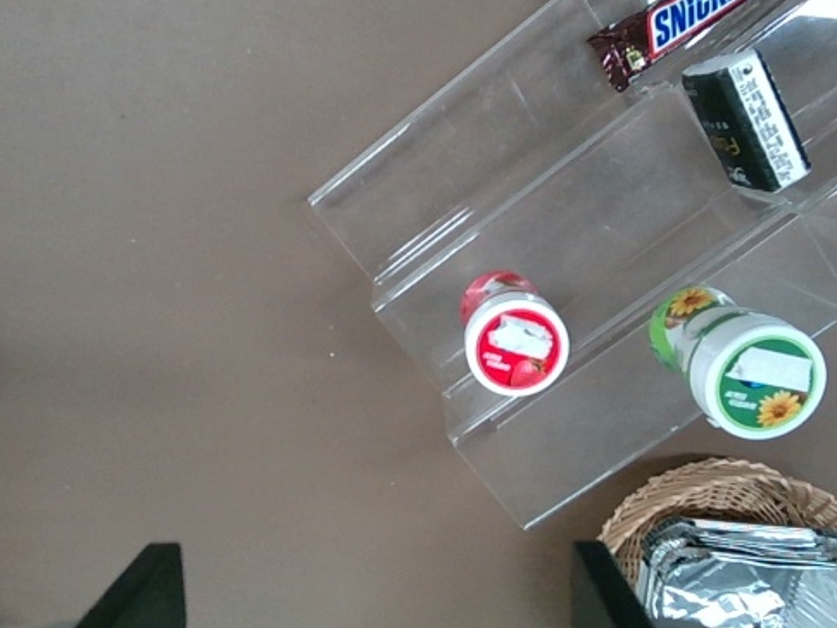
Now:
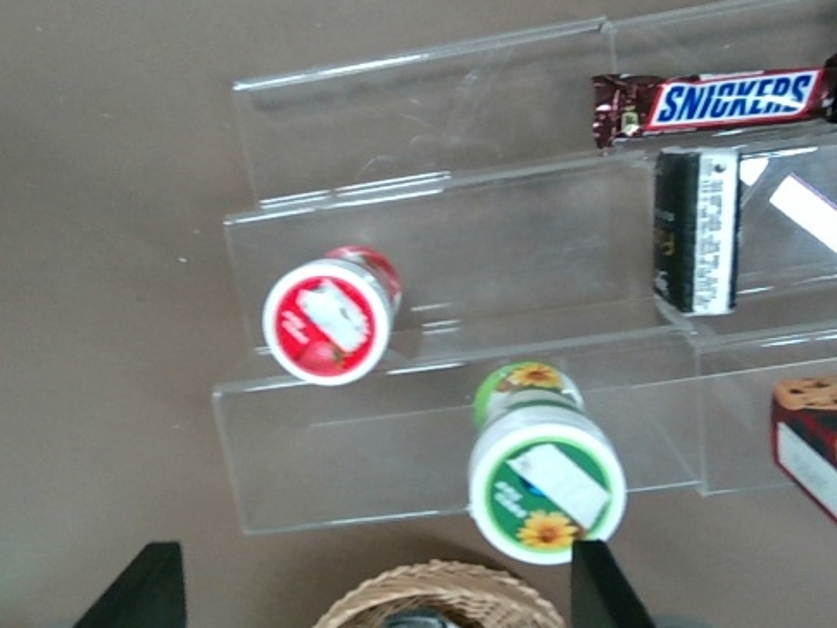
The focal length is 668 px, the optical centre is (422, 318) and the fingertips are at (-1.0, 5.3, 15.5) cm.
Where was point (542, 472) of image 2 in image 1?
[754, 369]
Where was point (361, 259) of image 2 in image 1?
[501, 283]
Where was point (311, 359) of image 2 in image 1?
[519, 378]
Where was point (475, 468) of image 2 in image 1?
[701, 392]
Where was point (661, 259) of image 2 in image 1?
[731, 159]
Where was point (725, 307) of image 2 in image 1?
[804, 170]
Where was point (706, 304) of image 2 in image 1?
[788, 176]
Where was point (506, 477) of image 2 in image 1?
[730, 386]
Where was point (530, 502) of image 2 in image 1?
[756, 395]
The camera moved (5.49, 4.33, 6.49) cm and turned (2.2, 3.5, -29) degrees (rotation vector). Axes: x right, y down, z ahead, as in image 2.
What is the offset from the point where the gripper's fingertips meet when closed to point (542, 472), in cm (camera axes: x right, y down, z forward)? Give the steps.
Match in image 1: (754, 369)
Lens distortion: small
Without the rotation = (754, 369) rotated by (-2.2, -3.5, 29) degrees = (638, 534)
Disparity in x = 638 - 542 = 96 px
Pixels from centre = 638 - 422 = 216 px
Depth = (focal length * move right - pixels from centre * move ahead) / disparity = (668 * 5.49 - 216 * 6.49) / 96 = (3667.32 - 1401.84) / 96 = 2265.48 / 96 = 23.6 cm
Right of the camera = (x - centre x) * depth / focal length = (542 - 422) * 23.6 / 668 = 4.2 cm
Down from the camera = (y - centre y) * depth / focal length = (472 - 318) * 23.6 / 668 = 5.4 cm
Offset = (right, down, depth) - fingertips = (4.2, 5.4, 23.6) - (-1.0, 5.3, 15.5) = (5.2, 0.1, 8.1) cm
Between the fingers? no
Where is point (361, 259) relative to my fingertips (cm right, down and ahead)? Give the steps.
Match in image 1: (501, 283)
Lens distortion: small
Without the rotation = (501, 283) rotated by (-2.2, -3.5, 29) degrees = (462, 340)
Disparity in x = 462 - 361 = 101 px
Pixels from centre = 462 - 422 = 40 px
Depth = (focal length * move right - pixels from centre * move ahead) / disparity = (668 * 5.49 - 40 * 6.49) / 101 = (3667.32 - 259.6) / 101 = 3407.72 / 101 = 33.7 cm
Right of the camera = (x - centre x) * depth / focal length = (361 - 422) * 33.7 / 668 = -3.1 cm
Down from the camera = (y - centre y) * depth / focal length = (259 - 318) * 33.7 / 668 = -3.0 cm
Offset = (right, down, depth) - fingertips = (-3.1, -3.0, 33.7) - (-1.0, 5.3, 15.5) = (-2.1, -8.3, 18.2) cm
Between the fingers? no
